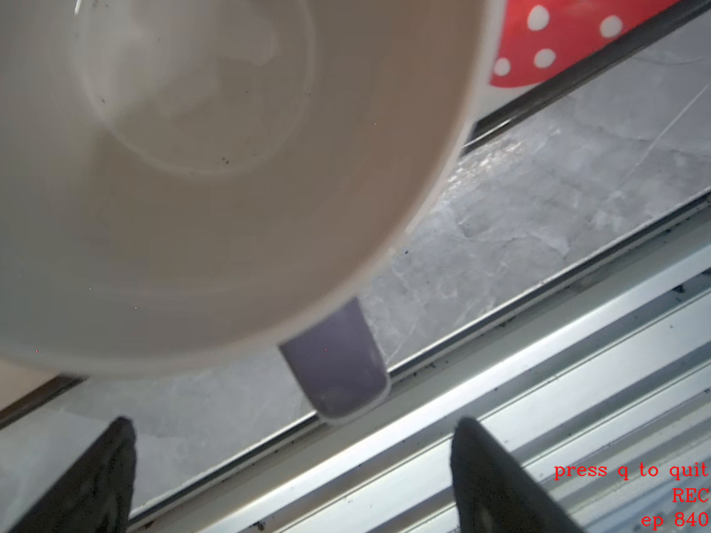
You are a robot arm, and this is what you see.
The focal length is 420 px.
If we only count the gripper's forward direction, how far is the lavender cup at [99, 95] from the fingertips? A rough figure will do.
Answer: Around 6 cm to go.
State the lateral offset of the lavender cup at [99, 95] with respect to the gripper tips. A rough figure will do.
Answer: 5 cm left or so.
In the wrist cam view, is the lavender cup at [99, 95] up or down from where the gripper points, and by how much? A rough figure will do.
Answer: Estimate: 6 cm up.
